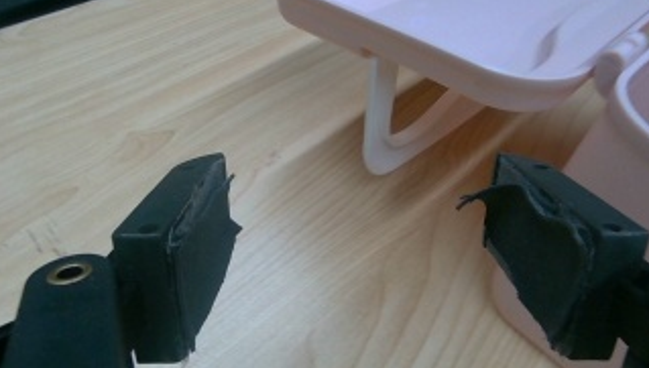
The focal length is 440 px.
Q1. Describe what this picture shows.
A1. Two dark gripper fingers with frayed padding reach over a light wood-grain surface toward a pale pink plastic container whose open lid has a loop-shaped piece hanging below it.

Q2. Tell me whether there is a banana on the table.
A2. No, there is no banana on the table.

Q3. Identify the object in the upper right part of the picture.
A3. It is a pale pink plastic container with its lid flipped open.

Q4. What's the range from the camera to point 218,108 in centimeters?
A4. 30.4 centimetres from the camera.

